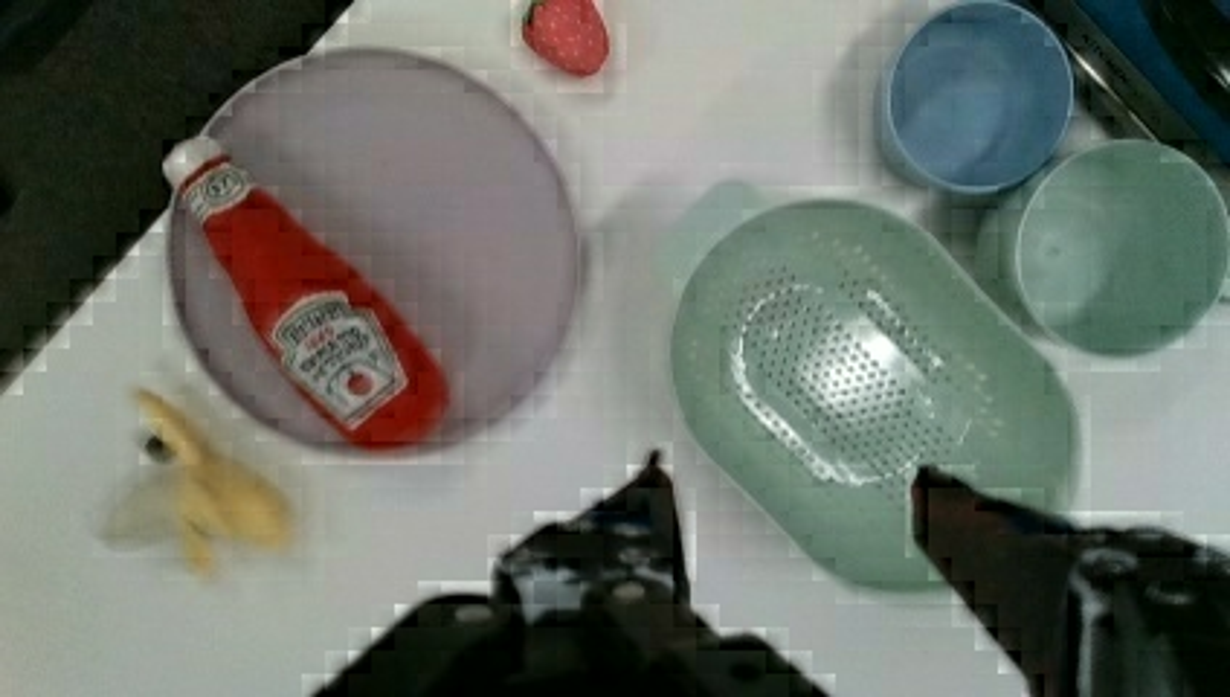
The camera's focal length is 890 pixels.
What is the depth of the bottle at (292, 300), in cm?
49.4
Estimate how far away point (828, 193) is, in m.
0.576
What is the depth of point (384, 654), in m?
0.097
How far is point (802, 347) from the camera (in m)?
0.541
